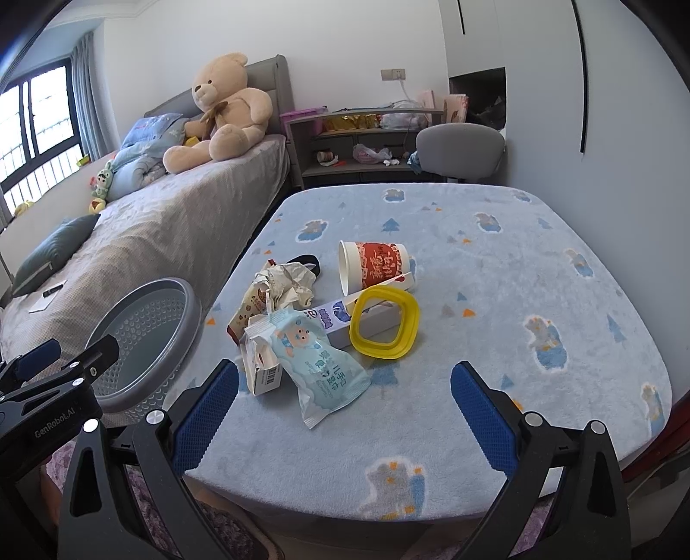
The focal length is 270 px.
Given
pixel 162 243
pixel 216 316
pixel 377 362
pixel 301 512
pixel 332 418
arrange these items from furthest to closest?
1. pixel 162 243
2. pixel 216 316
3. pixel 377 362
4. pixel 332 418
5. pixel 301 512

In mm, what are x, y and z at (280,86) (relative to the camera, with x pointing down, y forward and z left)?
(-1436, 1437, 461)

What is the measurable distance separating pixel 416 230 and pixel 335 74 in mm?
1770

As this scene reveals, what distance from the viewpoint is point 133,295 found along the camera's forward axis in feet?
1.267

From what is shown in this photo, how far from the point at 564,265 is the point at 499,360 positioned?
0.854ft

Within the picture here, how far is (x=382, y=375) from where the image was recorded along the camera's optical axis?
9.99 inches

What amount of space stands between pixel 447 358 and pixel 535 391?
10.7cm

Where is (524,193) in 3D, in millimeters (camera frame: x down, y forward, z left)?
(-262, 574, -491)

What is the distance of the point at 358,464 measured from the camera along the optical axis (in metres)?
0.187

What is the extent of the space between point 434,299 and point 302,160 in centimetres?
130.7

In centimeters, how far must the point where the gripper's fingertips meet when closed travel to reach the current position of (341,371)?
10.7

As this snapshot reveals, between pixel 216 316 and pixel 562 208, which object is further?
pixel 562 208

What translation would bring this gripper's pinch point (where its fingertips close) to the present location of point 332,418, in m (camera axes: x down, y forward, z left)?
(0.084, 0.095, 0.014)

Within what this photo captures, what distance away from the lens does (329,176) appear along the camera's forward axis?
157.0 centimetres

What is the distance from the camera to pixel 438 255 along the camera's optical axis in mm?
396

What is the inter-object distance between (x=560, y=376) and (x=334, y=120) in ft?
6.134

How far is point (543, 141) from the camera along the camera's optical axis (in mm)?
540

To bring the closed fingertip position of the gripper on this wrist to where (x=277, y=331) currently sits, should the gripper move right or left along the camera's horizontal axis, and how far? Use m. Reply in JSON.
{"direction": "left", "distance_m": 0.061}

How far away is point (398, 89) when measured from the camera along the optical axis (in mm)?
1465

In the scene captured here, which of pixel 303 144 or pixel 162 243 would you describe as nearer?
pixel 162 243

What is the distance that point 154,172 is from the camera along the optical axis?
1298 millimetres

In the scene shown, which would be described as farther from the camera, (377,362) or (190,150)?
(190,150)

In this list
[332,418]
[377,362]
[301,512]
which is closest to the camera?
[301,512]

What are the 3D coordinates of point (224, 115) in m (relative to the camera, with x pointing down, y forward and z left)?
(-1.096, 1.278, 0.769)

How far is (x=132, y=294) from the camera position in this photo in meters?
0.385

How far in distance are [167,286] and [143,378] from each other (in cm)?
21.4

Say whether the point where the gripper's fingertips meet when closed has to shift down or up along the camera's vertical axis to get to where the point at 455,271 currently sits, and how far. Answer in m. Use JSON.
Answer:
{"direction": "up", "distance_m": 0.062}
